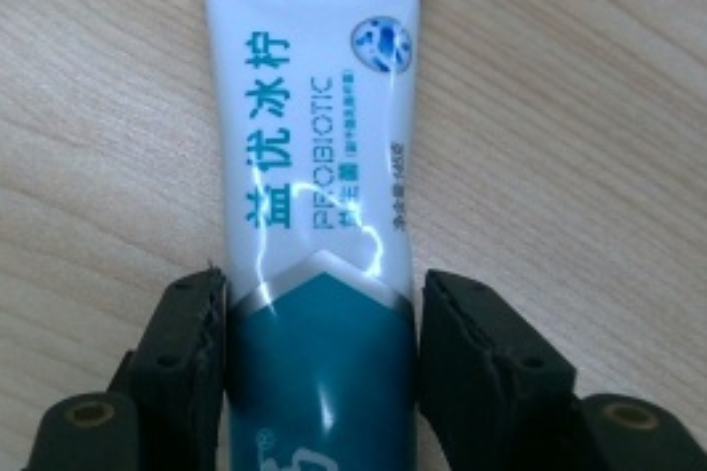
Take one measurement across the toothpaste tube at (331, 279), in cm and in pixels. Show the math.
Actual size ≈ 2.8 cm
Opposite edges: (229, 279), (410, 279)
Apparent size = 410 − 229 = 181 px
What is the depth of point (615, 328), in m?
0.118
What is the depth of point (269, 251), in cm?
8.8
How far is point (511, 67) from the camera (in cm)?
12.2
